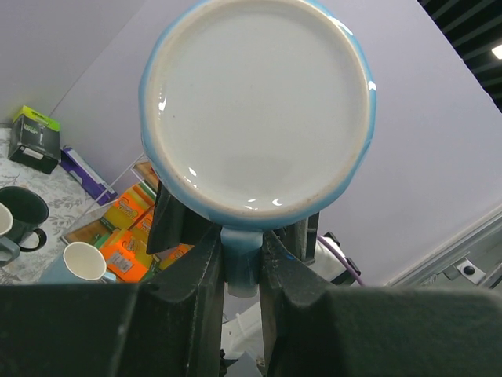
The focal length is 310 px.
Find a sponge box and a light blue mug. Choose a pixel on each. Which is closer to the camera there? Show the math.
Sponge box: pixel (34, 148), depth ~ 73.9 cm
Light blue mug: pixel (259, 89), depth ~ 11.0 cm
Depths: 11.0 < 73.9
Closer: light blue mug
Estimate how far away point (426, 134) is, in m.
0.772
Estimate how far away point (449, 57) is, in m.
0.736
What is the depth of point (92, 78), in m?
0.891
